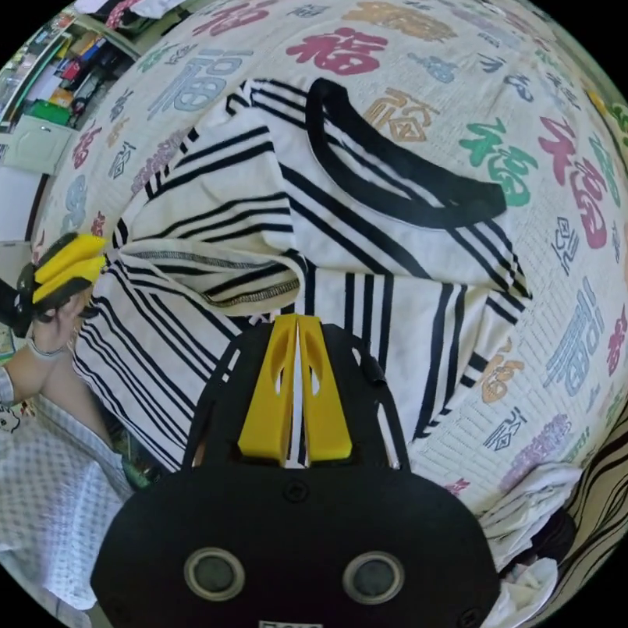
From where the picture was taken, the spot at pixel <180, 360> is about 21.8 cm away.
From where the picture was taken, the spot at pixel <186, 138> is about 17.5 cm away.
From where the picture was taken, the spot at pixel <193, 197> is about 18.4 cm away.
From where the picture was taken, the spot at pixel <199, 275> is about 19.5 cm away.
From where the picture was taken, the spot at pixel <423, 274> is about 17.0 cm away.
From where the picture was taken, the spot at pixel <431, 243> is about 16.5 cm away.
